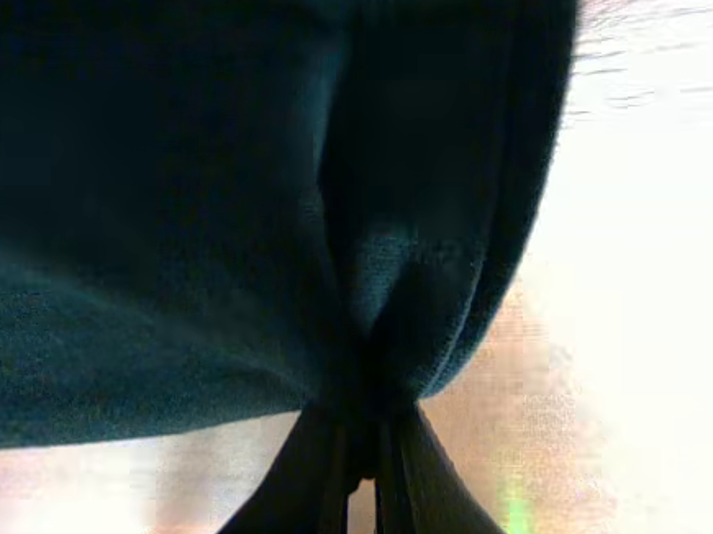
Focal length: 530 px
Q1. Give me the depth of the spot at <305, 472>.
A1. 0.062m

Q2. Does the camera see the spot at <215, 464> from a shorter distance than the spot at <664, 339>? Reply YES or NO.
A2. NO

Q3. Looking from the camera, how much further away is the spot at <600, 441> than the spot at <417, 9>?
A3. 0.093m

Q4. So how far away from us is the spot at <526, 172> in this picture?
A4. 0.119m

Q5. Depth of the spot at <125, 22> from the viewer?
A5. 0.104m

